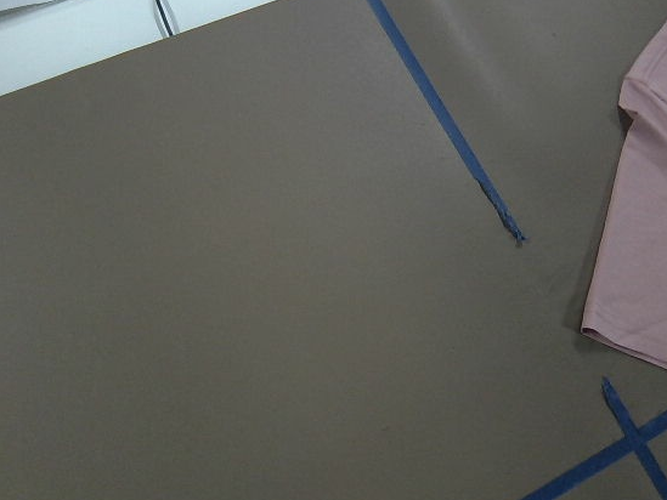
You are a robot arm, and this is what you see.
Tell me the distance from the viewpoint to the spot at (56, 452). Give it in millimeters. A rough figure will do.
342 mm
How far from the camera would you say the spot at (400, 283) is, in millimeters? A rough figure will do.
384 mm
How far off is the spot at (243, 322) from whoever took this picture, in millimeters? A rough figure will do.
370 mm
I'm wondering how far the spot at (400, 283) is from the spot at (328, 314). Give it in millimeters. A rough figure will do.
54 mm
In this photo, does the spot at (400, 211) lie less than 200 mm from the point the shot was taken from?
no
